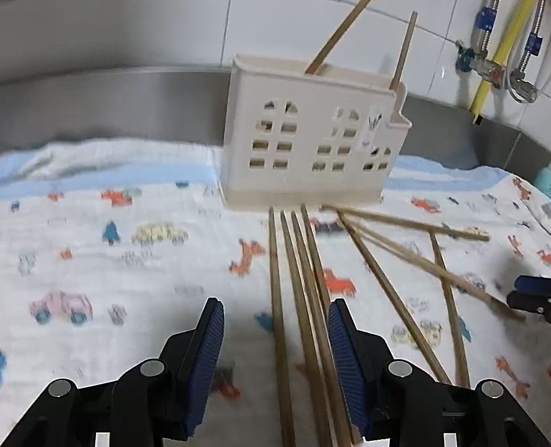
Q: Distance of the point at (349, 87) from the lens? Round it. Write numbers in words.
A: twenty-five centimetres
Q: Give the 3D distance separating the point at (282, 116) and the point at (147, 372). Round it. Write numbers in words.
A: twenty-three centimetres
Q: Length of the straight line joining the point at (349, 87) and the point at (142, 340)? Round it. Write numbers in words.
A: twenty-six centimetres
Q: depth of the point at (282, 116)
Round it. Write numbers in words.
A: twenty-six centimetres
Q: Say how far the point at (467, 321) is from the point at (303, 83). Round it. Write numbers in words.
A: twenty-six centimetres
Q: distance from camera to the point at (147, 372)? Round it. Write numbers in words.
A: seven centimetres
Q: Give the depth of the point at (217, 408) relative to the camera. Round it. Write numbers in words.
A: seventeen centimetres
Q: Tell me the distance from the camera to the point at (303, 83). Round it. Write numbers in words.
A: twenty-five centimetres
